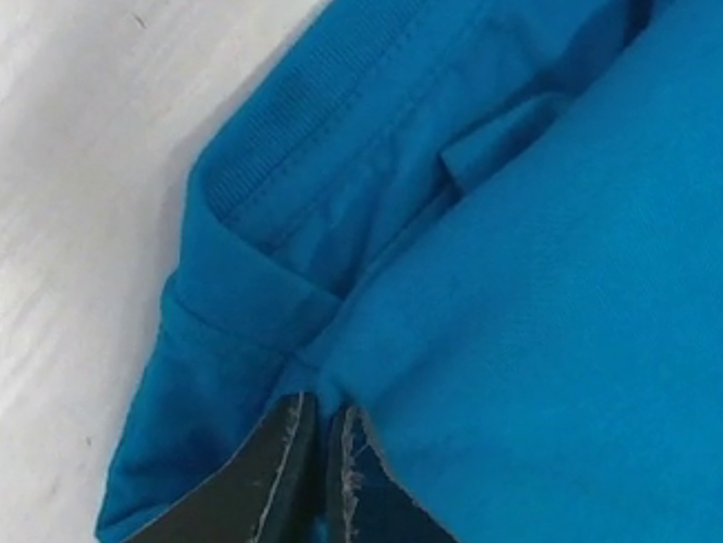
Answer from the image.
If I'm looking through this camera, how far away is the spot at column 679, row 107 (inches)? I'd say 5.9 inches.
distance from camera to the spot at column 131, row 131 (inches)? Estimated at 5.9 inches.
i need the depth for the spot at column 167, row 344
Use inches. About 6.0 inches from the camera.
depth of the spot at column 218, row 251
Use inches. Estimated at 5.8 inches.
